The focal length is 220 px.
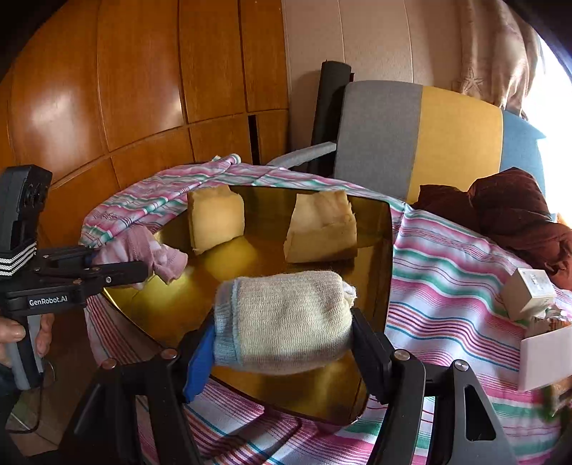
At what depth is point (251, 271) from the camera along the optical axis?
256 mm

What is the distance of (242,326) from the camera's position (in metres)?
0.092

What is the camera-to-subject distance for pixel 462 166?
1.981ft

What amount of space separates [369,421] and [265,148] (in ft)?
4.501

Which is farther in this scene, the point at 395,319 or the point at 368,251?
the point at 368,251

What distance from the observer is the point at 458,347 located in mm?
143

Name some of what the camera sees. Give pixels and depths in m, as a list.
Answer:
- rolled beige sock (286,322): 0.093 m
- tray (372,258): 0.259 m

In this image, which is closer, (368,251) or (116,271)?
(116,271)

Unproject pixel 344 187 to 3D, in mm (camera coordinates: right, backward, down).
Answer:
(126, -440, -135)

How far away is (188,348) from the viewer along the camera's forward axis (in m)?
0.078

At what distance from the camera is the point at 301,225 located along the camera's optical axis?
226 mm

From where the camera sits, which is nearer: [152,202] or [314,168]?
[152,202]

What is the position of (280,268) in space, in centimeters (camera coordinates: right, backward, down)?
(-0.5, -25.8, 1.9)

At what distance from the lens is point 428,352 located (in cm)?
14.8

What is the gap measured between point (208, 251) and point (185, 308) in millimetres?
98

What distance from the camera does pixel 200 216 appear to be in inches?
10.20

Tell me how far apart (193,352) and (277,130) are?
1443 mm

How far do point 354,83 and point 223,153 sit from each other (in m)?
0.761
